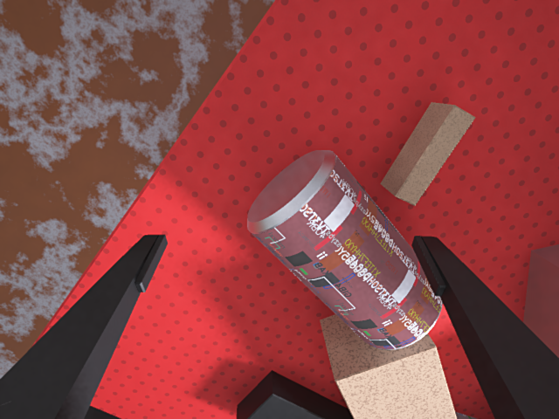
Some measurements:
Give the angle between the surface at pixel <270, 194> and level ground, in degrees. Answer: 90
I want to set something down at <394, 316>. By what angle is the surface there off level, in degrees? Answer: 0
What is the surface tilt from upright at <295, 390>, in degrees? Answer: 0
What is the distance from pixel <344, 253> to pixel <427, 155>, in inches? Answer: 3
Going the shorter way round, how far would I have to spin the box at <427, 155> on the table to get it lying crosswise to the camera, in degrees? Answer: 64
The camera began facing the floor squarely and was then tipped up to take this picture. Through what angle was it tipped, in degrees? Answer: 22
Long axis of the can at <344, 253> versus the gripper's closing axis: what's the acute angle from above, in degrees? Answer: 49
